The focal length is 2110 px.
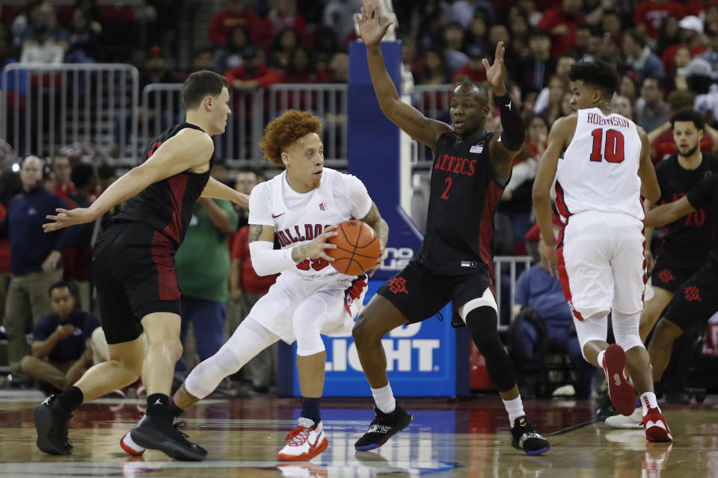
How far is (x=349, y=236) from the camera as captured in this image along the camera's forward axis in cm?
1144

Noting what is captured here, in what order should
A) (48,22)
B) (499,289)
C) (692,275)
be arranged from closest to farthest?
(692,275) → (499,289) → (48,22)

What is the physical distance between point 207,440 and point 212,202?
6863mm

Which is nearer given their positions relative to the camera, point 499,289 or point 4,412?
point 4,412

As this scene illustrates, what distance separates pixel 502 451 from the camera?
1204cm

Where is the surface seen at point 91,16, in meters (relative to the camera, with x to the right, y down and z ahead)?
(-4.28, -3.58, 33.78)

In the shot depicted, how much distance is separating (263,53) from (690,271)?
1491 centimetres

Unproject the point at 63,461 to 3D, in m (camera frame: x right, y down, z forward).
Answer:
(-1.55, 1.18, 11.11)

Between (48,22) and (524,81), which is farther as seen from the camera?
(48,22)

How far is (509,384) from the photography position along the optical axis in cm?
1191

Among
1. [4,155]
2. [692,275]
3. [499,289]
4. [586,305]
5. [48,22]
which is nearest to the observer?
[586,305]

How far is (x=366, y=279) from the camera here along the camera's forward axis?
1254 centimetres

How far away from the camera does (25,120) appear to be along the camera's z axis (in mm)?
28641

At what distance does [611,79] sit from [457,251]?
176 centimetres

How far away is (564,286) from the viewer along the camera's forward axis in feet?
43.7

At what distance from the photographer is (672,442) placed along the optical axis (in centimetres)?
1272

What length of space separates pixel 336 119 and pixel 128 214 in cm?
1641

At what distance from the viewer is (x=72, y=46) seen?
107ft

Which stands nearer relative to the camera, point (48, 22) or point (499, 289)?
point (499, 289)

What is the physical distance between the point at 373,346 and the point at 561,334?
765 cm

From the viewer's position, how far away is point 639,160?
1349cm

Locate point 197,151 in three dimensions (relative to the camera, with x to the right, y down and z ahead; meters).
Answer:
(-0.89, -0.48, 11.68)

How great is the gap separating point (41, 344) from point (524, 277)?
15.4 ft
